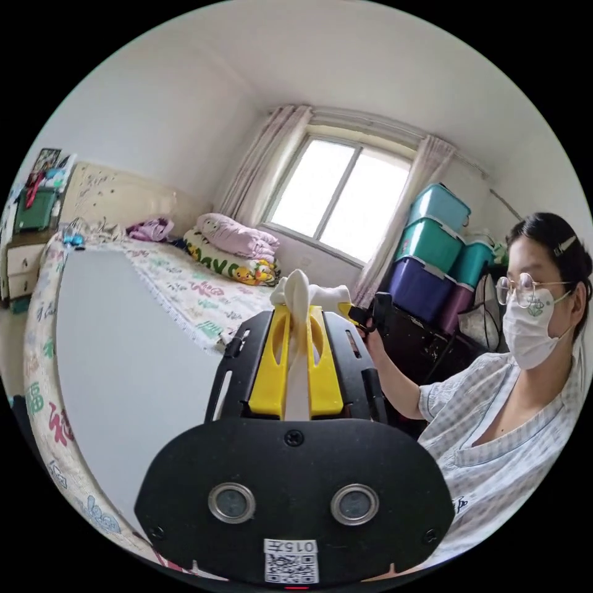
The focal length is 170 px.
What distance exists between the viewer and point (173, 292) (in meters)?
0.77

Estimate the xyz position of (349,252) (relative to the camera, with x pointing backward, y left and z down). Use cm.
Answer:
(-193.1, -58.7, -58.2)

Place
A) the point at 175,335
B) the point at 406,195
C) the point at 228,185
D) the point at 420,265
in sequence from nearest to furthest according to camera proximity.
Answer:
the point at 175,335 < the point at 420,265 < the point at 406,195 < the point at 228,185

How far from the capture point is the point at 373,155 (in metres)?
1.64

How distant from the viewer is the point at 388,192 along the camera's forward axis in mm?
1659

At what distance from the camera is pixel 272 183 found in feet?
6.18

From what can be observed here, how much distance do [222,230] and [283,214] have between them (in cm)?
102.0

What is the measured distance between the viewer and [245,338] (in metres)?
0.09

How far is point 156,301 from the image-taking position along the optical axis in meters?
0.61

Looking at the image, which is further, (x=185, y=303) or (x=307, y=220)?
(x=307, y=220)

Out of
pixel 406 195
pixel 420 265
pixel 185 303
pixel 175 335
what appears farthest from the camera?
pixel 406 195

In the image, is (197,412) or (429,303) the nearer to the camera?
(197,412)

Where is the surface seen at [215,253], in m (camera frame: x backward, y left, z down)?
(-1.443, 0.768, -0.444)

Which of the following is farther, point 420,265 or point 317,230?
point 317,230

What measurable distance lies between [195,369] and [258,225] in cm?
201.1

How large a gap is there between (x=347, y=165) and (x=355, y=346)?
2.50 metres

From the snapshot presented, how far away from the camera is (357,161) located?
172.3 cm

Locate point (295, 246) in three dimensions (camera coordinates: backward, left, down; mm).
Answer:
(-1906, 41, -627)

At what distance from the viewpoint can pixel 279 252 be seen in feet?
6.44

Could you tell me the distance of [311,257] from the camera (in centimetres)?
187.6

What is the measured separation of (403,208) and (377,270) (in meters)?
0.69

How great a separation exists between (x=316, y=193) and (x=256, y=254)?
1.27 metres

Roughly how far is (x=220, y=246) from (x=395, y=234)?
1.62m
